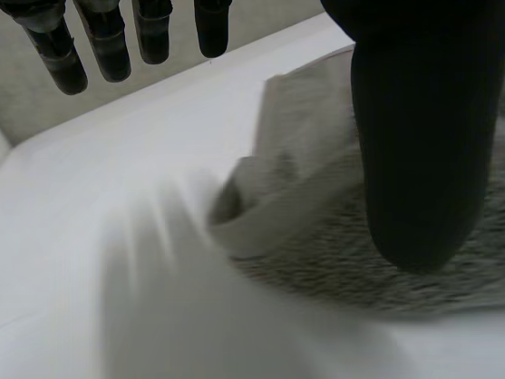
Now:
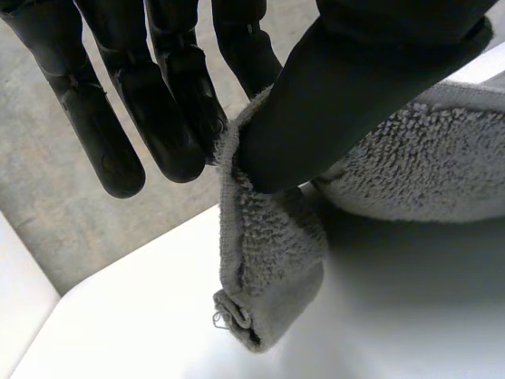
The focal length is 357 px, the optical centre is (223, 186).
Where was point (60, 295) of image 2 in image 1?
[12, 145]
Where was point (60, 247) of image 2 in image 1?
[10, 102]
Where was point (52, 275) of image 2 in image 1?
[4, 127]
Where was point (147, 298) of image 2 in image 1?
[101, 141]
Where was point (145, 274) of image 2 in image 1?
[98, 127]
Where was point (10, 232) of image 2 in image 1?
out of view
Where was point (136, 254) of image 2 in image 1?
[87, 115]
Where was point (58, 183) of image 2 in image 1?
[7, 36]
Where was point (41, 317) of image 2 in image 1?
out of view
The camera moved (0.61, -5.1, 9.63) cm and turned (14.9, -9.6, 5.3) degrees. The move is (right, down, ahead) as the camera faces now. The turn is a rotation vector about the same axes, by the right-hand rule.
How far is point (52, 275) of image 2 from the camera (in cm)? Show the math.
In image 1: (4, 127)
Lens distortion: small
Corrected for the turn = (4, 127) rotated by (-14.9, 9.6, -5.3) degrees = (80, 238)
Parallax in y = 238 - 275 = -37 px
Pixels from centre = 238 - 186 = 52 px
Depth = (focal length · move down - pixels from centre · move ahead) / parallax = (357 · (-5.1) - 52 · 9.63) / (-37) = (-1820.7 - 500.76) / (-37) = -2321.46 / (-37) = 62.7 cm
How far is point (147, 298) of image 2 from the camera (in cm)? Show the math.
In image 1: (101, 141)
Lens distortion: small
Corrected for the turn = (101, 141) rotated by (-14.9, 9.6, -5.3) degrees = (165, 243)
Parallax in y = 243 - 298 = -55 px
Pixels from centre = 243 - 186 = 57 px
Depth = (focal length · move down - pixels from centre · move ahead) / parallax = (357 · (-5.1) - 57 · 9.63) / (-55) = (-1820.7 - 548.91) / (-55) = -2369.61 / (-55) = 43.1 cm
